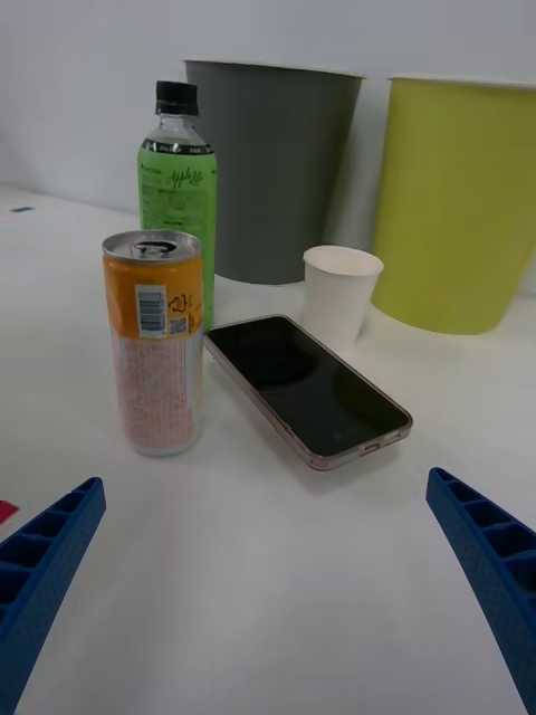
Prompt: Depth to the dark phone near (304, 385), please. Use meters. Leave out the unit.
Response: 0.30

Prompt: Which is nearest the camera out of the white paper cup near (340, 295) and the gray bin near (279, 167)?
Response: white paper cup

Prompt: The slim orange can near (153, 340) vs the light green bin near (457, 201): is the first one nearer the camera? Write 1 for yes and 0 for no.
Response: 1

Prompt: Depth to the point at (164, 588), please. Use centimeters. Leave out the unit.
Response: 21

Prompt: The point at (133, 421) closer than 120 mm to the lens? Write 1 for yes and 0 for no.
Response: 0

